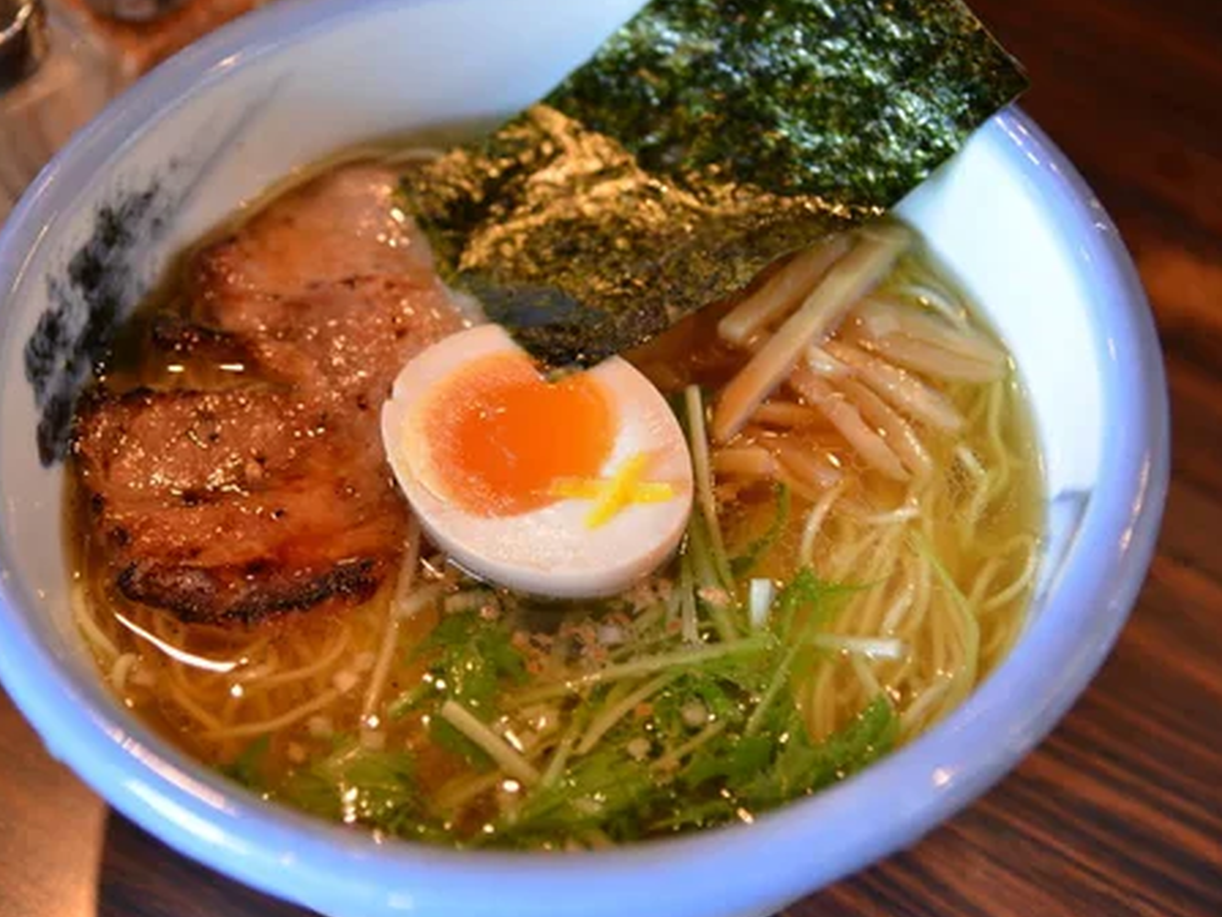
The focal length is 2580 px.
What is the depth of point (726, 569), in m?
0.458
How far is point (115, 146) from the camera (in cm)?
45.9
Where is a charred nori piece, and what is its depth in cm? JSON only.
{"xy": [716, 126], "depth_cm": 50.0}
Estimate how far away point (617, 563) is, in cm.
44.5
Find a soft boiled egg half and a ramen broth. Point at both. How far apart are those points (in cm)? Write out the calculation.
Soft boiled egg half: pixel (538, 465), depth ~ 46.1 cm
Ramen broth: pixel (677, 653), depth ~ 44.6 cm
Gap across the image ~ 4.0 cm
Depth gap = 46.1 - 44.6 = 1.5 cm
Straight-line distance = sqrt(gap across the image**2 + depth gap**2) = sqrt(4.0**2 + 1.5**2) = 4.3 cm
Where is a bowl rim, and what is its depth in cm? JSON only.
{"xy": [587, 874], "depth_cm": 37.9}
